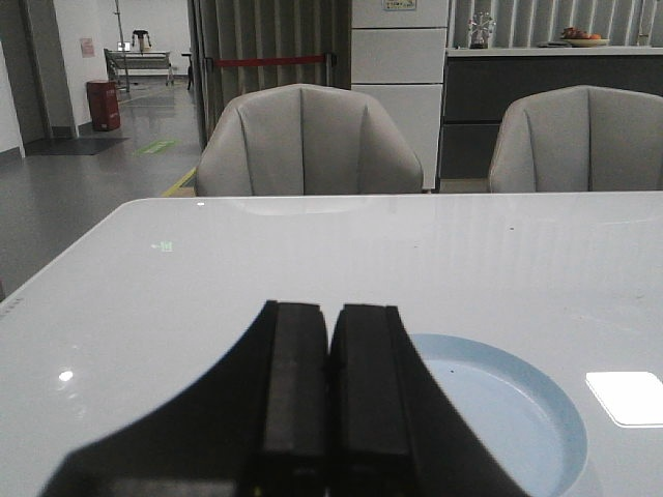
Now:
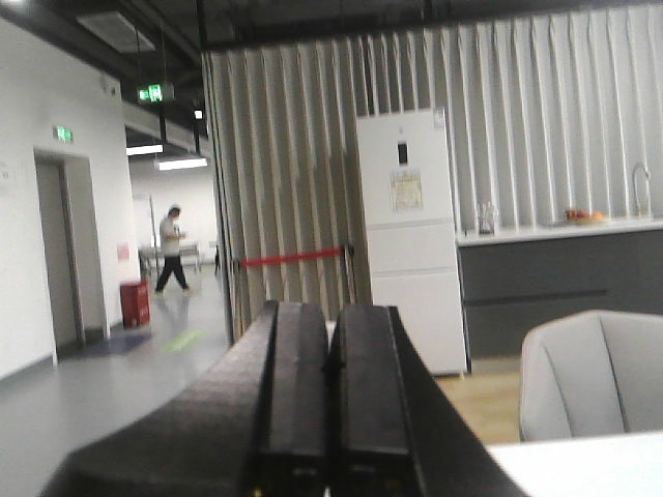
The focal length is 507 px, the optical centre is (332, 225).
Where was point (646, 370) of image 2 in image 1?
[625, 143]
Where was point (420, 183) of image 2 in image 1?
out of view
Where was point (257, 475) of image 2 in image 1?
on the gripper
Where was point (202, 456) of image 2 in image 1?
on the gripper
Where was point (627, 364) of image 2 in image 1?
[606, 137]
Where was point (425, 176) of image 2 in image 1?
out of view
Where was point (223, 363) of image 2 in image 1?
on the gripper
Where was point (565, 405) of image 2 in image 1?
[535, 171]
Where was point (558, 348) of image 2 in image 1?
[541, 116]
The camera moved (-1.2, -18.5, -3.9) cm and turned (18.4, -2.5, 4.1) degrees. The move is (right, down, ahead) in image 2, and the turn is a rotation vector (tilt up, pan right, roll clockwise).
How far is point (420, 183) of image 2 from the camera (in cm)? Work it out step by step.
Same point in image 1: out of view, so can't triangulate
Depth ~ 345.3 cm
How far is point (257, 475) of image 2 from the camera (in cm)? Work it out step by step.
Same point in image 1: it moves with the camera, so can't triangulate
Depth ~ 7.1 cm
